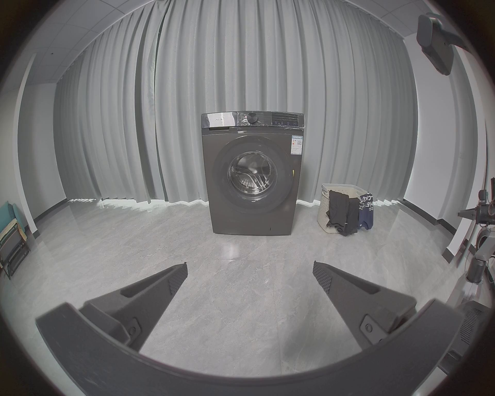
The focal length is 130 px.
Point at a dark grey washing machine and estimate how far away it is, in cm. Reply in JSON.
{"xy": [251, 150], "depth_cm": 72.3}
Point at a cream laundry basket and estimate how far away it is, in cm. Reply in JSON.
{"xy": [351, 190], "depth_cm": 103.9}
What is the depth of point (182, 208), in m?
1.40
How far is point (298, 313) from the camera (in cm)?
46.1
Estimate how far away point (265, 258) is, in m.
0.80
